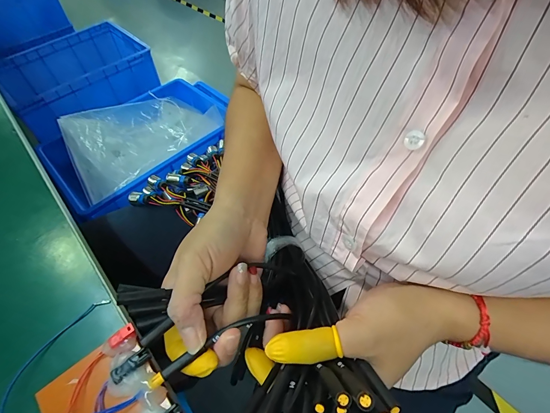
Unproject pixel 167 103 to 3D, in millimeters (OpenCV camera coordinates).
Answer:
(-298, -287, 845)

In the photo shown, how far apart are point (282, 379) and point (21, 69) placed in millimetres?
1410

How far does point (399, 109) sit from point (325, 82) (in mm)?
54

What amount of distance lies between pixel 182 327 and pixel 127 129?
68.3 centimetres

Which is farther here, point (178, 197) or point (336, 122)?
point (178, 197)

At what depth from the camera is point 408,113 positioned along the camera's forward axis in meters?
0.198

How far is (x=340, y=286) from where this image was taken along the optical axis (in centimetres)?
34.4

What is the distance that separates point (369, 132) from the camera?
209mm

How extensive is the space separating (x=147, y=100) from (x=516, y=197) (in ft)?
2.837

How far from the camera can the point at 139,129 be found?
0.773 meters

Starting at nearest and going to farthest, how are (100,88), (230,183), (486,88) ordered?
(486,88), (230,183), (100,88)

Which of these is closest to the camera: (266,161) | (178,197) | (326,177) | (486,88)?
(486,88)

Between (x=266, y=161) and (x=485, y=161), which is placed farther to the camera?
(x=266, y=161)

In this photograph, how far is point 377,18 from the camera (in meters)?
0.194

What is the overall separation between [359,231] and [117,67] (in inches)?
45.58

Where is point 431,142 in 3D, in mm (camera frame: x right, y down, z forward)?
(95, -39, 191)

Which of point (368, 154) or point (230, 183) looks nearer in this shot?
point (368, 154)

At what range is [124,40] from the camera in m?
1.181

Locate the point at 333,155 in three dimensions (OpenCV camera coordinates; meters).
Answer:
(0.043, -0.037, 0.229)

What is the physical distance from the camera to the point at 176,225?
17.26 inches

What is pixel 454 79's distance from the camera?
0.178 meters

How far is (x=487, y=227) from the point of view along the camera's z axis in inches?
6.95

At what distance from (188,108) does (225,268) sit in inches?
28.94
